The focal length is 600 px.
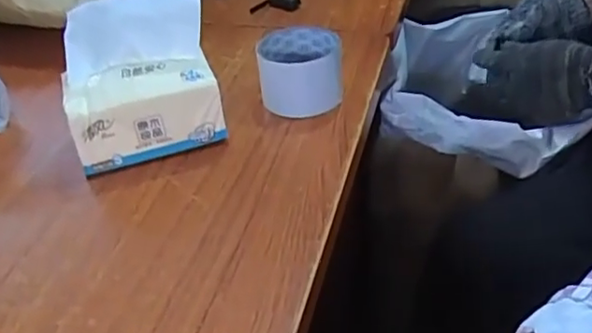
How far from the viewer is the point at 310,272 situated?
1.420ft

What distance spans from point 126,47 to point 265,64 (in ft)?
0.41

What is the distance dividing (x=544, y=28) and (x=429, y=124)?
0.665ft

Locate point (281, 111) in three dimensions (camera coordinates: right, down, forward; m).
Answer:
(-0.015, -0.056, 0.612)

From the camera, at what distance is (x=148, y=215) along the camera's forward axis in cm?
50.1

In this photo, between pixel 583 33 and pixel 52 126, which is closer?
pixel 52 126

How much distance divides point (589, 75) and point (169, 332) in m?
0.52

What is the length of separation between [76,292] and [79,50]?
8.48 inches

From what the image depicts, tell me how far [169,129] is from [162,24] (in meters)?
0.10

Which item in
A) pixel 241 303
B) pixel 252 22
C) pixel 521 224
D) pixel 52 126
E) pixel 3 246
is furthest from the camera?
pixel 252 22

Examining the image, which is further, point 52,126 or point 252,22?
point 252,22

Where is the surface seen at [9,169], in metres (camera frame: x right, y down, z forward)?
(-0.265, 0.003, 0.560)

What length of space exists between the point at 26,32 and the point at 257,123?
0.38m

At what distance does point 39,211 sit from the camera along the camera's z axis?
511 mm

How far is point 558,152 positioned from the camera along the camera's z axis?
0.68 m

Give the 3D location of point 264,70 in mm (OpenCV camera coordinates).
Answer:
(-31, -92, 573)

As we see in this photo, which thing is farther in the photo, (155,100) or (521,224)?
(521,224)

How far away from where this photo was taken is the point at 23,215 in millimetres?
511

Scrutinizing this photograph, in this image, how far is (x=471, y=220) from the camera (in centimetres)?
70.5

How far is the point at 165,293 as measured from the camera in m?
0.43

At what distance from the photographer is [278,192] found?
1.659 ft

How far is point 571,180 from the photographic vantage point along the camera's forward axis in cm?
64.9

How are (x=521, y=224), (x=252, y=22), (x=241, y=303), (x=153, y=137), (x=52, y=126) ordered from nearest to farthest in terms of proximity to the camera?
(x=241, y=303) → (x=153, y=137) → (x=52, y=126) → (x=521, y=224) → (x=252, y=22)
